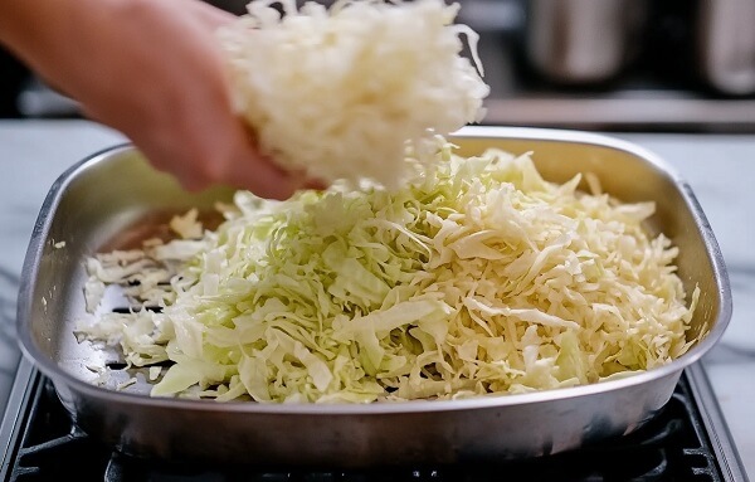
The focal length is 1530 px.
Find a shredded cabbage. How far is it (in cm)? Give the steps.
Position in the image: (405, 290)
Edge pixels: (78, 330), (697, 295)
Span in pixels = √((697 - 78)² + (330 - 295)²) = 620 px
True span ≈ 31.0 cm
Depth = focal length · true span / span in pixels = 1530 · 31.0 / 620 = 76.5 cm
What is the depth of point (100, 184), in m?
0.872
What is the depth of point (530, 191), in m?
0.832
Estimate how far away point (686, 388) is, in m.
0.778
